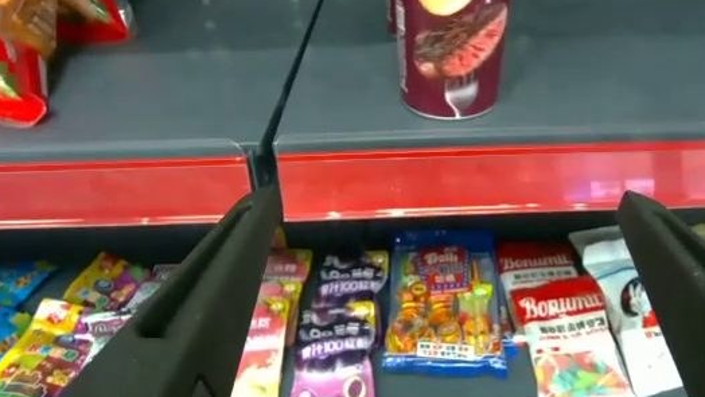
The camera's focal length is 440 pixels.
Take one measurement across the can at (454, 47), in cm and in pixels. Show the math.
True span ≈ 6.1 cm
Edges: (398, 47), (503, 47)
Span in pixels = 503 - 398 = 105 px
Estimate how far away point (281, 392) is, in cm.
57.0
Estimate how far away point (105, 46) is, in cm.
38.8
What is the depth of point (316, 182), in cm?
26.1
